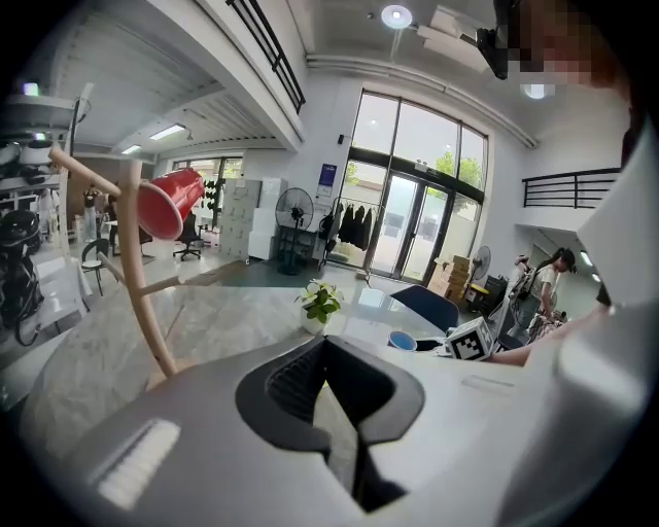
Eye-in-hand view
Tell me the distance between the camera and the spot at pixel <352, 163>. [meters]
It's 3.10 metres away.
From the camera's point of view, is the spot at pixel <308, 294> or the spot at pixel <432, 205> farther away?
The spot at pixel <432, 205> lies farther out.
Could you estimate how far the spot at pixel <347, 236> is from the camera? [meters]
Around 3.05 metres.
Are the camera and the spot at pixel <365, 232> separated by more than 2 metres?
yep
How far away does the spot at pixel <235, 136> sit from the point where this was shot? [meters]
2.78 metres or so.
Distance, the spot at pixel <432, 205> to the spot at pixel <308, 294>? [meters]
approx 4.02 metres
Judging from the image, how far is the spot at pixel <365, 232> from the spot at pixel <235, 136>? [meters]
3.76 metres
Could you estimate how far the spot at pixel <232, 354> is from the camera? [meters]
I'd say 0.28 metres.
